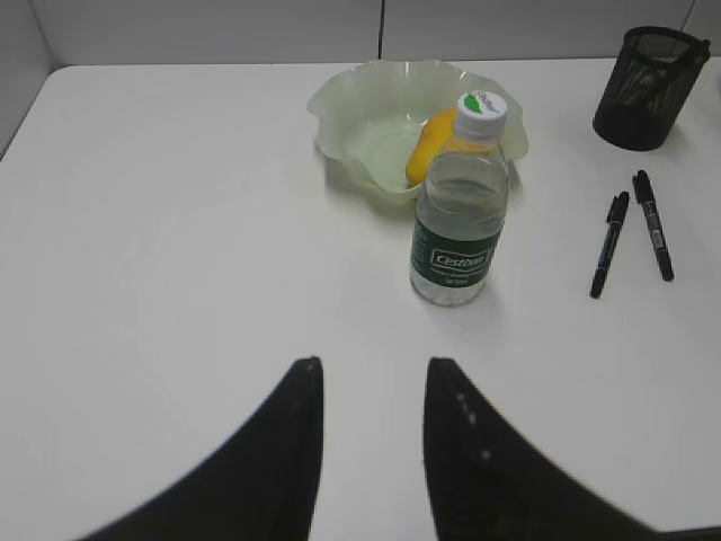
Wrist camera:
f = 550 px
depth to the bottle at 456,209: 0.37 m
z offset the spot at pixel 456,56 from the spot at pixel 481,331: 0.30 m
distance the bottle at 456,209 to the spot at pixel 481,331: 0.11 m
